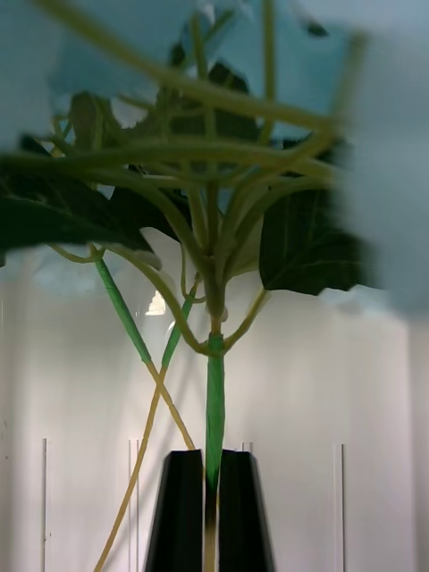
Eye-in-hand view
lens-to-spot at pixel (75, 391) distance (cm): 19.1
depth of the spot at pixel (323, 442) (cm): 17.9
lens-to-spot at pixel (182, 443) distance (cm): 18.4
